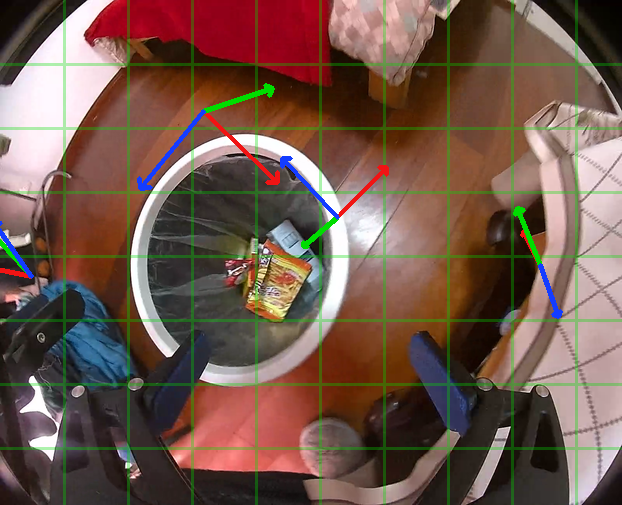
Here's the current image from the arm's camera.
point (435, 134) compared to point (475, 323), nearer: point (475, 323)
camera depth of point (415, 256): 421 millimeters
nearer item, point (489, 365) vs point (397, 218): point (489, 365)
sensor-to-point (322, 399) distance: 428 millimeters
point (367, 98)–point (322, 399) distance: 677 millimeters
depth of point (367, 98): 461 millimeters
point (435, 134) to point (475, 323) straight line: 409 millimeters
